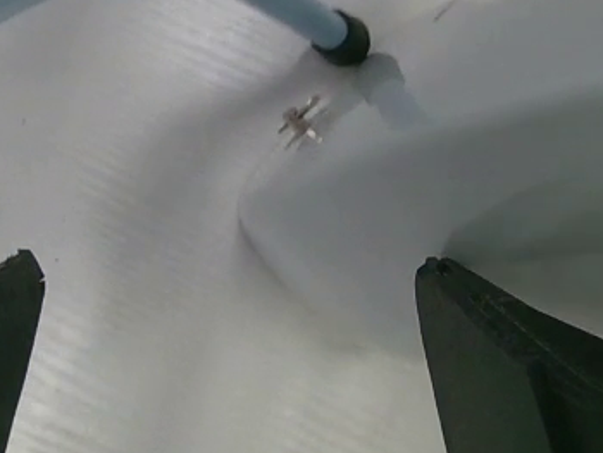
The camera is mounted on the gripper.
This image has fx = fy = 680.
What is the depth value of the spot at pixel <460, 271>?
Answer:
Roughly 13.3 centimetres
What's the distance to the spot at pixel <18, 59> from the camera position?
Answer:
Roughly 25.1 centimetres
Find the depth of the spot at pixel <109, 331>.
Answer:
Roughly 25.7 centimetres
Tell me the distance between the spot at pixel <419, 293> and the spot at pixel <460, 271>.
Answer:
Roughly 2.0 centimetres
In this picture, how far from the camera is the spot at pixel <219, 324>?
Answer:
Roughly 26.4 centimetres
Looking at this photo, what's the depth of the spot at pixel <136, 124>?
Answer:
Roughly 25.8 centimetres
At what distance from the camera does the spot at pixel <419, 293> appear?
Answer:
Roughly 15.2 centimetres
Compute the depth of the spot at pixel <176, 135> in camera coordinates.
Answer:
Roughly 26.1 centimetres
